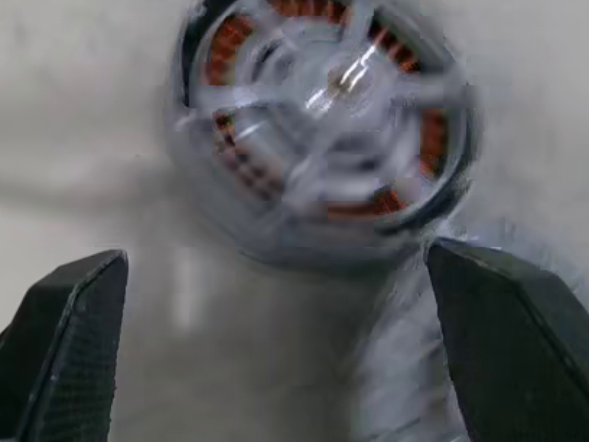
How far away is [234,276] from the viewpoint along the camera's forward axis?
146 mm

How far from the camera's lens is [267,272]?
149 millimetres

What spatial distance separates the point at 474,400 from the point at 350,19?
11.0 cm

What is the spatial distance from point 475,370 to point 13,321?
0.216ft

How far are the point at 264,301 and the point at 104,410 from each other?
67 millimetres

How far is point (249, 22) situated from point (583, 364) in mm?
118

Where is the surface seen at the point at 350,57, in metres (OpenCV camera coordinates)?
(0.014, -0.044, 0.155)

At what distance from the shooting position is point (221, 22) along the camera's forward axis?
15.1 cm

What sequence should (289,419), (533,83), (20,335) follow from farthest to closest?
1. (533,83)
2. (289,419)
3. (20,335)

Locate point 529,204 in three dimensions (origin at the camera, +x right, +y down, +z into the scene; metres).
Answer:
(0.071, -0.005, 0.184)

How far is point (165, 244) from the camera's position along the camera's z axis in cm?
14.4

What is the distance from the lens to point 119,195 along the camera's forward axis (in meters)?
0.14

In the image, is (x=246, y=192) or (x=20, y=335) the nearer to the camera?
(x=20, y=335)

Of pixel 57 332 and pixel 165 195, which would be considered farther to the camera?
pixel 165 195

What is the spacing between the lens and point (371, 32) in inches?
6.52

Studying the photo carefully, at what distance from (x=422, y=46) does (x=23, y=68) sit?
0.11m

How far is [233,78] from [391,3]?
2.15 inches

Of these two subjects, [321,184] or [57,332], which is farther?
[321,184]

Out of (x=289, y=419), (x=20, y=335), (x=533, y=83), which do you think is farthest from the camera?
(x=533, y=83)

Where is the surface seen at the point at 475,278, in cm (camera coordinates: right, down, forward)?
(2.7, 0.9, 9.0)

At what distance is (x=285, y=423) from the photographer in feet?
0.44

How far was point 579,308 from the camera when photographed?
0.261 feet

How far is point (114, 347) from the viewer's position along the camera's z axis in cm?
9.1
